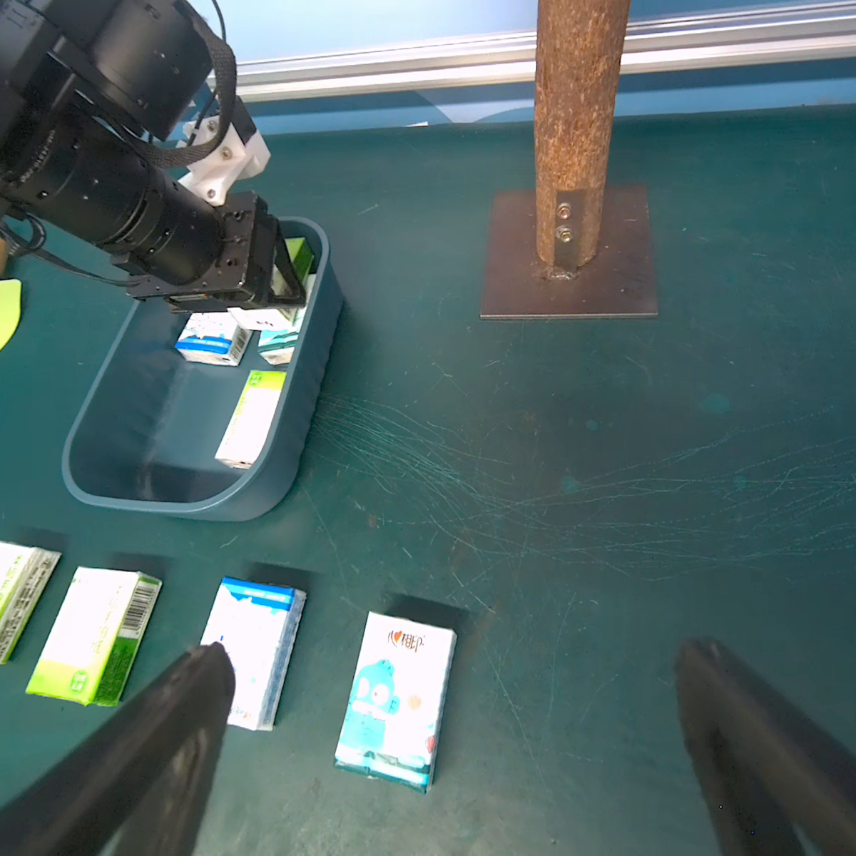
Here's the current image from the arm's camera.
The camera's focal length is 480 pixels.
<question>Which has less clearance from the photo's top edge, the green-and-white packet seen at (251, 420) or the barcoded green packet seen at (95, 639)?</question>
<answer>the green-and-white packet</answer>
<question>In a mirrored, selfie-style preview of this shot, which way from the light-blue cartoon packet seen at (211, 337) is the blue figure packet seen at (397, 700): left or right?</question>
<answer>left</answer>
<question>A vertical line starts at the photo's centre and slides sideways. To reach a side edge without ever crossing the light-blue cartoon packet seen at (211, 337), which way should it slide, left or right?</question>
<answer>right</answer>
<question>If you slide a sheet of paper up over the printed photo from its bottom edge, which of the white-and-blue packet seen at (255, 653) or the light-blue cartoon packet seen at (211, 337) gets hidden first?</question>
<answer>the white-and-blue packet</answer>
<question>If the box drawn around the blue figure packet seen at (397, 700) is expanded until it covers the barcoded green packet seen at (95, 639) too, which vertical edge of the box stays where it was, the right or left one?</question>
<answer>right</answer>
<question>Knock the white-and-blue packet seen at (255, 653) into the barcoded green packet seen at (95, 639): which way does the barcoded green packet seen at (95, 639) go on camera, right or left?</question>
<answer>left</answer>
